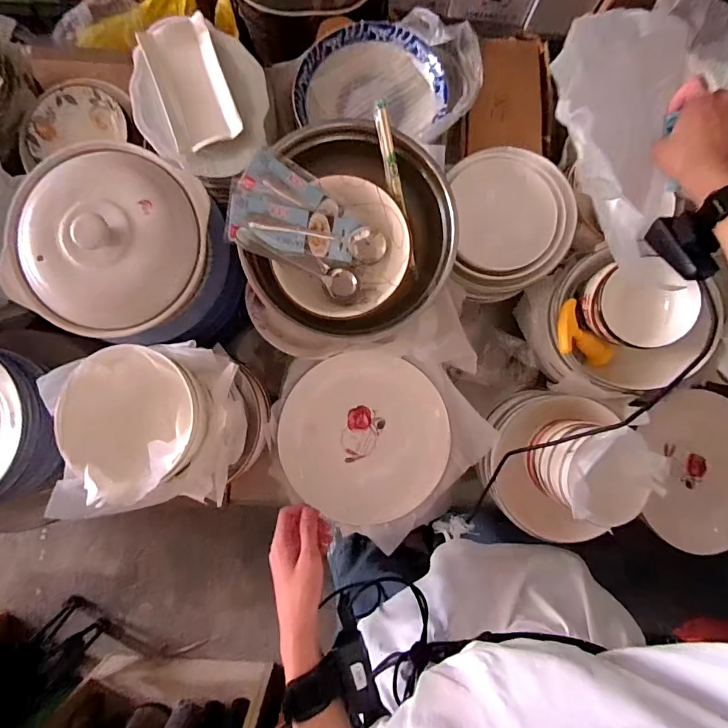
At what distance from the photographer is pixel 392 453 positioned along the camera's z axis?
651 millimetres

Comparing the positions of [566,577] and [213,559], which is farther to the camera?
[213,559]

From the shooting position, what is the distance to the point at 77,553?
1.56 m

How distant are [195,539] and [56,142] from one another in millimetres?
1472

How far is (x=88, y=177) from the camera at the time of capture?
0.49 metres

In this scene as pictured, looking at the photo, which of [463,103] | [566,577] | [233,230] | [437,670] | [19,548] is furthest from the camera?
[19,548]

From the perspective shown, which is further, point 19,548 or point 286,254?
point 19,548

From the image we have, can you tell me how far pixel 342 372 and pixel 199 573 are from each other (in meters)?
1.42

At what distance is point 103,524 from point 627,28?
6.429 ft

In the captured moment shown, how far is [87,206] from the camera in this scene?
0.49m

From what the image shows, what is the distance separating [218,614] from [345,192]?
1660mm

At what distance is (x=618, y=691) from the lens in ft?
0.96

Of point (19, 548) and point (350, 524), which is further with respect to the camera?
point (19, 548)

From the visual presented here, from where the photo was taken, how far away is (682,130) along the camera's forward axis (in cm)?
43.2

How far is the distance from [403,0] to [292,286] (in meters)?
1.47

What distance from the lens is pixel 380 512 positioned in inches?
24.98

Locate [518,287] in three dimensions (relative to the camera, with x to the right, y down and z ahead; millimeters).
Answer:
(223, -110, 610)

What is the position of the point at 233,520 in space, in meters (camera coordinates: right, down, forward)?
(-0.526, 0.631, 1.709)

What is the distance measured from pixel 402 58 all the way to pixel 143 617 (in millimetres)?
1886

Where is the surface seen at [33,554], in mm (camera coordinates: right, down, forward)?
(-1170, 674, 1497)

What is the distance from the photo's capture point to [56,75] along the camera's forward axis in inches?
33.44

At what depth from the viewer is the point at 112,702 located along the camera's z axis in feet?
4.57

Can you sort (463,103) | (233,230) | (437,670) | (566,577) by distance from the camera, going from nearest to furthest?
(437,670)
(233,230)
(566,577)
(463,103)
